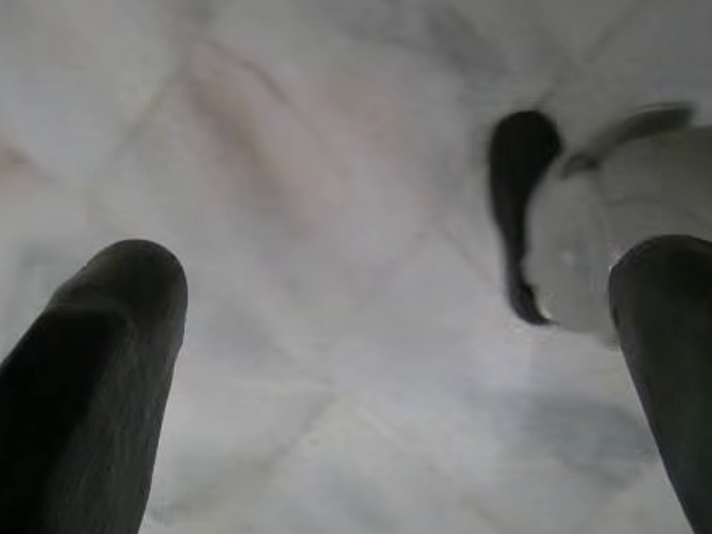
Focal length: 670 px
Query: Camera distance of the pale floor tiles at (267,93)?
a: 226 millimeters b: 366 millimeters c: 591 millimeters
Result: c
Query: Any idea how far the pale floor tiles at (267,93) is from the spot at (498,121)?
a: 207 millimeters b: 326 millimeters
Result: a
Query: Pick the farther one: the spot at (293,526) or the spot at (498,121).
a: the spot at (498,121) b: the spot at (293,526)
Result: b
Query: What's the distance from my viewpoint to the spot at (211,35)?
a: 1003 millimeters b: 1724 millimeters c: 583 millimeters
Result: c
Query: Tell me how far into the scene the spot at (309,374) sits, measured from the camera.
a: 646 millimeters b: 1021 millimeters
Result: a
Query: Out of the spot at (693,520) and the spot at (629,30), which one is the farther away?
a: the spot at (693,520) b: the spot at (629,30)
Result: b
